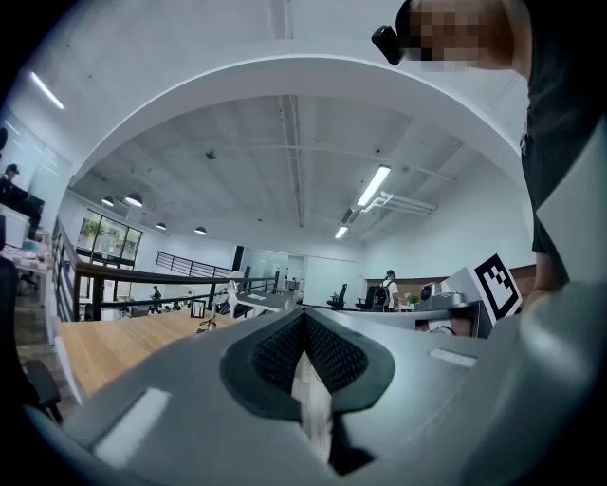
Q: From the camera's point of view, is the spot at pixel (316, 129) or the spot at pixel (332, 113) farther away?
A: the spot at pixel (316, 129)
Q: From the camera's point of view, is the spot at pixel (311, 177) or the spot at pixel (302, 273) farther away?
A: the spot at pixel (302, 273)
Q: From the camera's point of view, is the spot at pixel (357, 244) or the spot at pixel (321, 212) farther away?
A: the spot at pixel (357, 244)
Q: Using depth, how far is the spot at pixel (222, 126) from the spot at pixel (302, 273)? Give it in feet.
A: 18.4 ft
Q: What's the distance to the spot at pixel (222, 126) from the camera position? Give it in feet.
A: 6.8 ft
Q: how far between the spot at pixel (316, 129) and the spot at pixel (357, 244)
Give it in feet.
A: 16.7 ft
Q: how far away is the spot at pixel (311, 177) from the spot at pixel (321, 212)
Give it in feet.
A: 6.2 ft
